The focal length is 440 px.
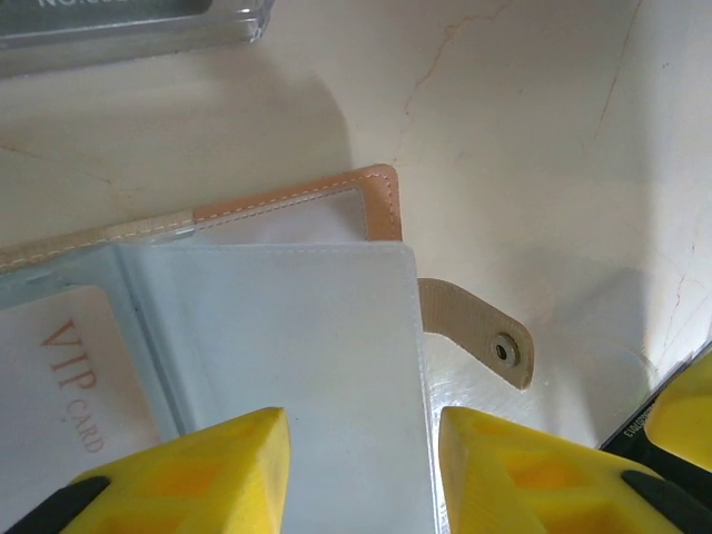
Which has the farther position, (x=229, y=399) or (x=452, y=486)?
(x=229, y=399)

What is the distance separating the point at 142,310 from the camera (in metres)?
0.104

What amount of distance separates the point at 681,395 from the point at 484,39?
0.120 m

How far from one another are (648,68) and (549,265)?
0.357ft

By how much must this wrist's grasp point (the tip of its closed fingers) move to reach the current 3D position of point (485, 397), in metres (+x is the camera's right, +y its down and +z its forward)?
(0.058, 0.026, 0.109)

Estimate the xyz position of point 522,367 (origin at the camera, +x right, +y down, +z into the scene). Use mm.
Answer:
(46, 28, 122)

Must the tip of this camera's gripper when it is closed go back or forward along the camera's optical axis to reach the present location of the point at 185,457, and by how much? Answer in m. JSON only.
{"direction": "back", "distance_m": 0.022}

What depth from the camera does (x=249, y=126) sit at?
0.359 ft

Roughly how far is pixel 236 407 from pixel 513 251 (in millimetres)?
128

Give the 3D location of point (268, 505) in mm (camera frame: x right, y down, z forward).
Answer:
(-16, 43, 77)

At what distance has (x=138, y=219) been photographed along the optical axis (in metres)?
0.100

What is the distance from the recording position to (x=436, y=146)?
0.480 ft

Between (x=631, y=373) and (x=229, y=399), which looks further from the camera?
(x=631, y=373)

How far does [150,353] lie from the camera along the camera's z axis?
10.7 cm

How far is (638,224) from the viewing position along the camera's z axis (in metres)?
0.247

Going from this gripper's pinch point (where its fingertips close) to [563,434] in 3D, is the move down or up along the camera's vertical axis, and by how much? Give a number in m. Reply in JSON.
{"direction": "down", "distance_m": 0.067}

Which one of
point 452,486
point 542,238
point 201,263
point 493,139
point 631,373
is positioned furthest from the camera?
point 631,373

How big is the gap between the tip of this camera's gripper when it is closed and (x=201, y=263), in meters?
0.054

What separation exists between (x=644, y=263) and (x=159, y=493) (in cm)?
29.2

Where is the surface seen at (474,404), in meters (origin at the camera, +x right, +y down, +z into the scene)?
(0.054, 0.063, 0.199)

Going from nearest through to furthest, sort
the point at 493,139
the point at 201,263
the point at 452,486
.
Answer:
the point at 452,486 → the point at 201,263 → the point at 493,139

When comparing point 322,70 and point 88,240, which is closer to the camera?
point 88,240

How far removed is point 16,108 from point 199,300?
0.053m

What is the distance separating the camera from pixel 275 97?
0.111 m

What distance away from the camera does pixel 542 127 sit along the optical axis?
176mm

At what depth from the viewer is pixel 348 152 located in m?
0.127

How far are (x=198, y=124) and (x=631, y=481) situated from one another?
0.108 meters
